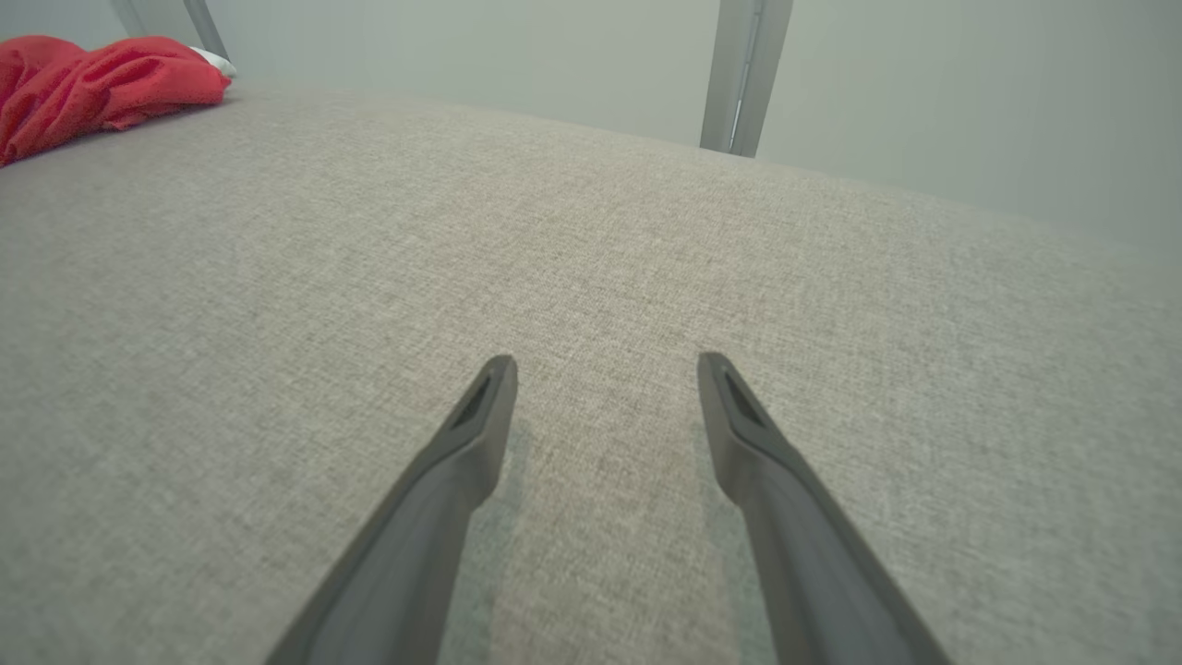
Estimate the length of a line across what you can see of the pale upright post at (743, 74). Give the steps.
Physical span ≈ 6.7 cm
Opposite edges: (710, 69), (774, 79)
Span in pixels = √((774 − 710)² + (79 − 69)²) = 65 px
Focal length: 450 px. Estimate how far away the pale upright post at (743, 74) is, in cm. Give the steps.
Distance = focal length × physical span ÷ span in pixels = 450 × 6.7 ÷ 65 = 46.4 cm
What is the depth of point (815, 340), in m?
0.137
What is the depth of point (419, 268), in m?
0.161
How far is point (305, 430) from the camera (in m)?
0.114
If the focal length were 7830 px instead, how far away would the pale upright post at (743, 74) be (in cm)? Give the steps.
Distance = focal length × physical span ÷ span in pixels = 7830 × 6.7 ÷ 65 = 807.1 cm
